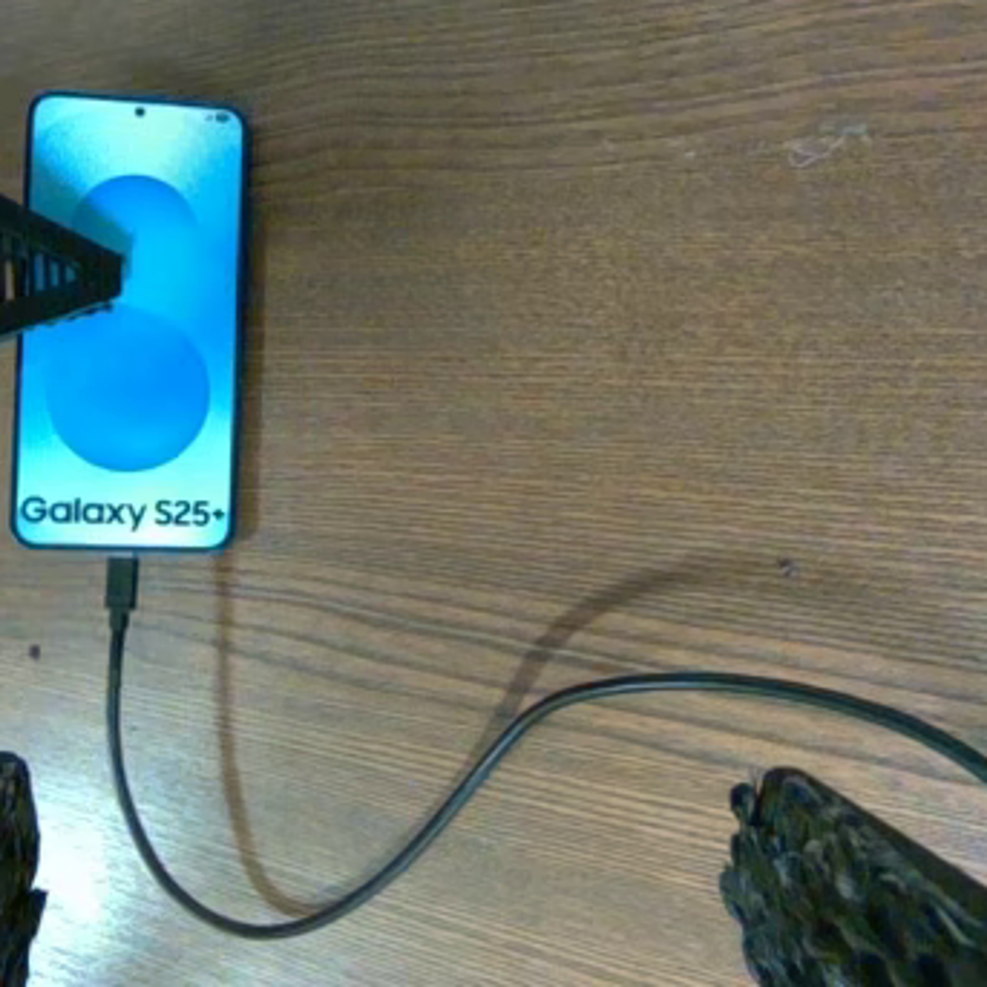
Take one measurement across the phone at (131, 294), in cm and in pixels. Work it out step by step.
Real size ~ 15.6 cm
Edge pixels: (122, 548), (139, 100)
Apparent size = sqrt((139 - 122)**2 + (548 - 100)**2) = 448 px
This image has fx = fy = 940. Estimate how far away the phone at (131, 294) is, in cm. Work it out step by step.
Depth = focal length * real size / apparent size = 940 * 15.6 / 448 = 32.7 cm
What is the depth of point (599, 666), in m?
0.274
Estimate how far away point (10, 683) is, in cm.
38.3
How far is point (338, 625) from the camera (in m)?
0.314
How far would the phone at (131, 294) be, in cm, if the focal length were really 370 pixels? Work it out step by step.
Depth = focal length * real size / apparent size = 370 * 15.6 / 448 = 12.9 cm
